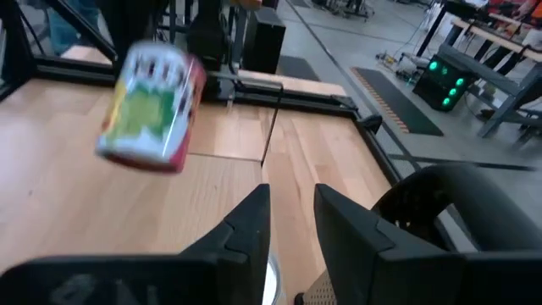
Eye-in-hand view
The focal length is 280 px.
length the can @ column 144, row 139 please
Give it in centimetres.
9.4 cm.

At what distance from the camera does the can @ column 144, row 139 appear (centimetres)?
18.1 cm.

